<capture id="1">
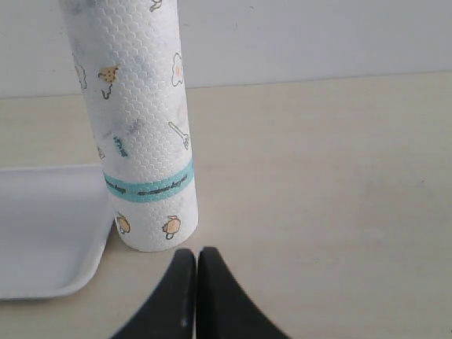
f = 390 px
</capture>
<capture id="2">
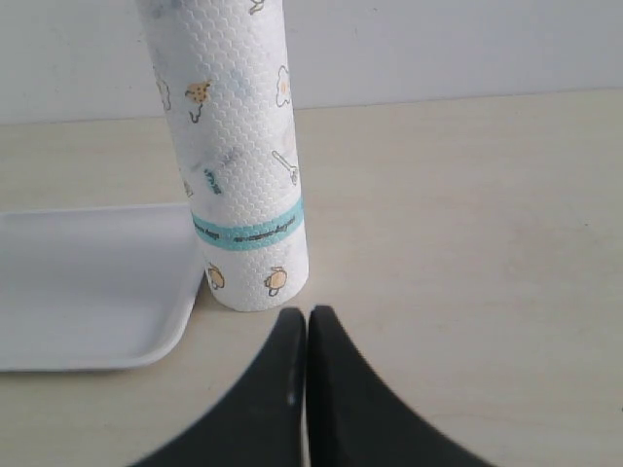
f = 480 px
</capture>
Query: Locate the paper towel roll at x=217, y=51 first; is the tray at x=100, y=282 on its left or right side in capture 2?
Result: Left
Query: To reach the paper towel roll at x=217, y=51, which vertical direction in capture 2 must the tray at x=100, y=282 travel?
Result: Up
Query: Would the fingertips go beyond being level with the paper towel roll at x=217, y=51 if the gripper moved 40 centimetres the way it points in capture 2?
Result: Yes
